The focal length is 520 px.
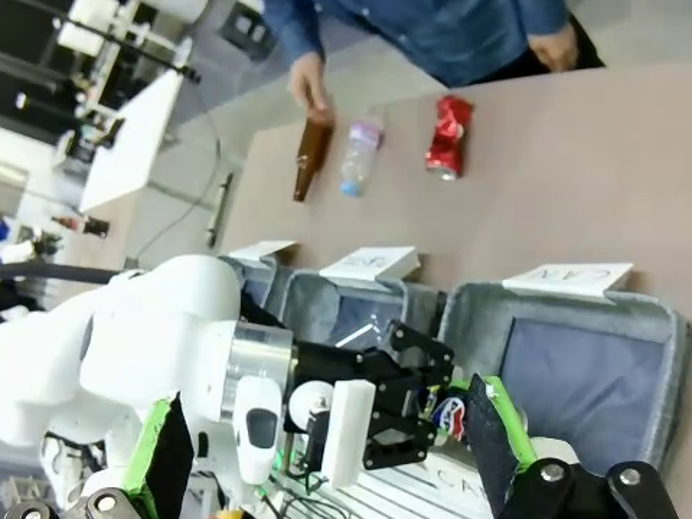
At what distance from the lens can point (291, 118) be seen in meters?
3.065

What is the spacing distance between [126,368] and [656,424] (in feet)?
1.671

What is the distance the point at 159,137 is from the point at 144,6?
4319 mm

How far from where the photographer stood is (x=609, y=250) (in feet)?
1.947

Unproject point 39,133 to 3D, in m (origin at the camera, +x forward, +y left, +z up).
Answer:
(5.697, 3.802, 1.625)

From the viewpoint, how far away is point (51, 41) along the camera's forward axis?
5.710 metres

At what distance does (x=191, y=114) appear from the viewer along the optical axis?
14.331ft

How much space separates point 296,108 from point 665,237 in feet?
9.023

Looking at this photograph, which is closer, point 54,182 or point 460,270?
point 460,270

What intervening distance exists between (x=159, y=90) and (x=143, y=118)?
16.0 centimetres

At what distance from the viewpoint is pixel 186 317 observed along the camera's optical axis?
415 millimetres

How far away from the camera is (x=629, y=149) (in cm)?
60.0

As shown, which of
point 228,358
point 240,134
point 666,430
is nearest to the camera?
point 228,358

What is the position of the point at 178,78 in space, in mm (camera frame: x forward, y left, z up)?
(2089, 707, 782)

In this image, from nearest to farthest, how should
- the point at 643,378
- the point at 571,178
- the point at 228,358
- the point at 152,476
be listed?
the point at 152,476, the point at 228,358, the point at 643,378, the point at 571,178

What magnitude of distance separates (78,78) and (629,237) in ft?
22.054

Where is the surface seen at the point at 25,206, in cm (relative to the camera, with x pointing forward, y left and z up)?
(558.1, 389.1, 67.8)

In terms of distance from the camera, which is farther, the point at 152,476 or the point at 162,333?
the point at 162,333

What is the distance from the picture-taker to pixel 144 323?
41.0cm

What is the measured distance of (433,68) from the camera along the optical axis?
982mm

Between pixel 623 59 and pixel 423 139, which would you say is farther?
pixel 623 59

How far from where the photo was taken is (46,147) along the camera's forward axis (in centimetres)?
577.3

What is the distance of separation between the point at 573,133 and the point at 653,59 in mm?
1164
